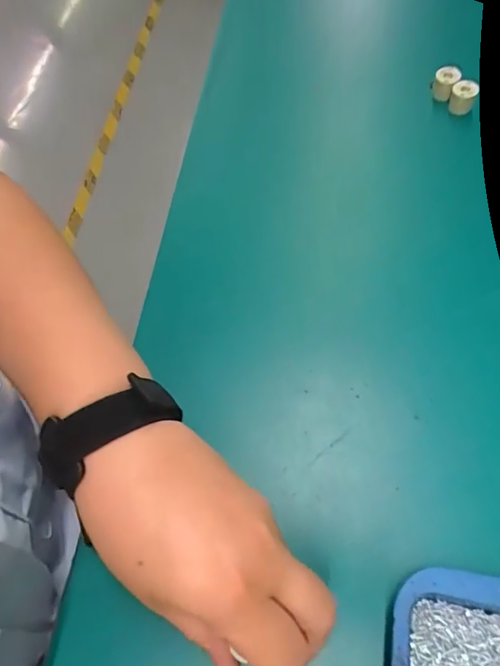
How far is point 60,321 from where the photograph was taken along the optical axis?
0.26 meters

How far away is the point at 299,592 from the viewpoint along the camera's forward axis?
7.58 inches

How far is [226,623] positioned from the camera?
6.84 inches

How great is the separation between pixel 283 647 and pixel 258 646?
0.47 inches

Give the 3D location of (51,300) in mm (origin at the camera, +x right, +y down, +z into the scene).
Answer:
(-117, -19, 262)

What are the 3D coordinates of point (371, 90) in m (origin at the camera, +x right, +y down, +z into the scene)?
(0.287, -0.572, 1.048)

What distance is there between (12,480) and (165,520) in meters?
0.08

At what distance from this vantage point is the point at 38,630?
243 millimetres

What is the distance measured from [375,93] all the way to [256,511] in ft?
3.68

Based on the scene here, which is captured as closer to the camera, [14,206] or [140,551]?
[140,551]

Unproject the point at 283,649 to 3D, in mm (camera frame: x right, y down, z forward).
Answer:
(14, 130, 181)

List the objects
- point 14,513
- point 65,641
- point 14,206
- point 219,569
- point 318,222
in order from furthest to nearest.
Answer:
point 318,222 > point 14,206 > point 65,641 > point 14,513 > point 219,569

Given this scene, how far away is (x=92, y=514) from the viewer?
0.19 meters

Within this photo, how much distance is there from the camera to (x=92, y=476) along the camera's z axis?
0.20 metres

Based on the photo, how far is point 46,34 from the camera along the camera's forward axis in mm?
1619

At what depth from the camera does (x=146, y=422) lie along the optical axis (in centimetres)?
21.4

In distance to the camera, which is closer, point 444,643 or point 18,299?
point 444,643

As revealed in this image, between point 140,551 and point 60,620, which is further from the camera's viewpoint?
point 60,620

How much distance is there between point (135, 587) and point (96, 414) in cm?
7.7

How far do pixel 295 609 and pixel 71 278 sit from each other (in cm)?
21.5

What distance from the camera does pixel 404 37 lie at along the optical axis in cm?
94.6

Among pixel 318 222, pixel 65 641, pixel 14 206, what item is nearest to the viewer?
pixel 65 641

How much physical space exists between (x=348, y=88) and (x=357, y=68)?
5.5cm
